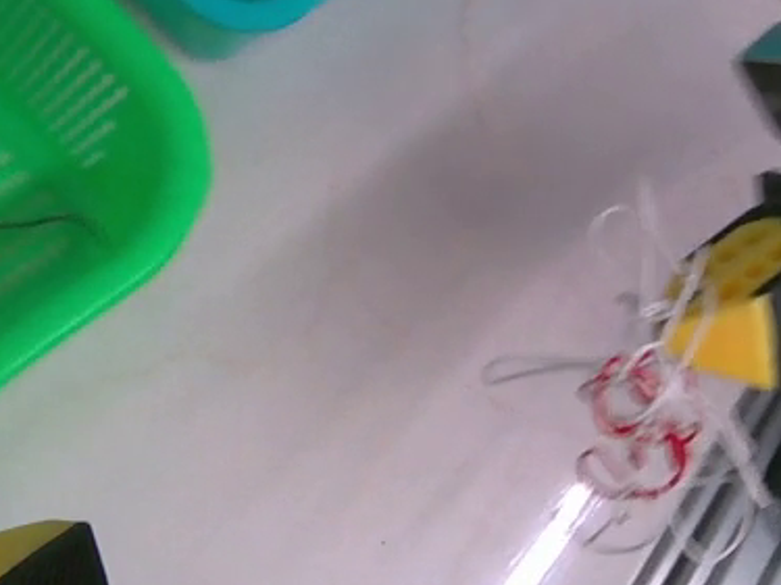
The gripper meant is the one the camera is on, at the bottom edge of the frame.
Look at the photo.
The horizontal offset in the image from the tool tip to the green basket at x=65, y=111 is 189 millimetres to the left.
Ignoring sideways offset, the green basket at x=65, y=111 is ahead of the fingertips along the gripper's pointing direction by 274 millimetres.
